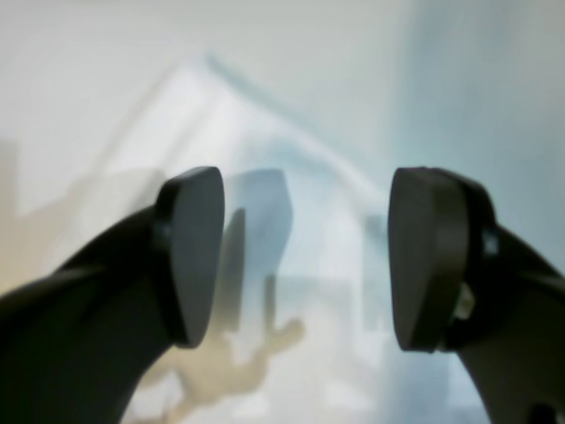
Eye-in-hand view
Q: depth of the point at (266, 271)
In centimeters, please.
A: 17.5 centimeters
Q: Quick one: depth of the point at (441, 59) (centimeters)?
A: 18.9 centimeters
Q: The point at (4, 34) further away than the point at (333, 372)? True or false?
A: false
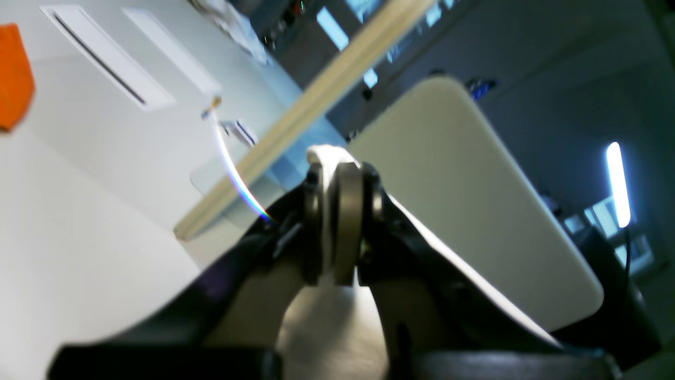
Q: depth of the point at (19, 233)
In centimeters, please.
A: 29.8 centimeters
Q: Quick one: depth of the point at (19, 349) (centimeters)?
A: 24.8 centimeters
Q: The point at (187, 240) further away than the point at (51, 217)? True or false?
A: true
